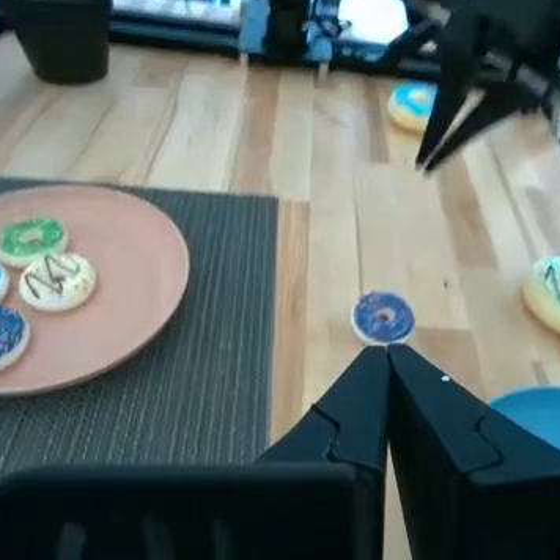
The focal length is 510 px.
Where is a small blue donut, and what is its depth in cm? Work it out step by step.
Location: (383, 313)
Endpoints: (353, 317), (414, 317)
Size in the image = 414 - 353 = 61 px
Actual size ≈ 4.8 cm
Distance = focal length × actual size / size in the image = 510 × 4.8 / 61 = 40.1 cm
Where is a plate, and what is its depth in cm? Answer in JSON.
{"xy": [125, 235], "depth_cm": 41.7}
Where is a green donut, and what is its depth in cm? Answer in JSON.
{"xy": [30, 238], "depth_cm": 38.3}
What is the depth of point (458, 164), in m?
0.589
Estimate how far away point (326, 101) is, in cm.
64.7
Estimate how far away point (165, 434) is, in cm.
31.7
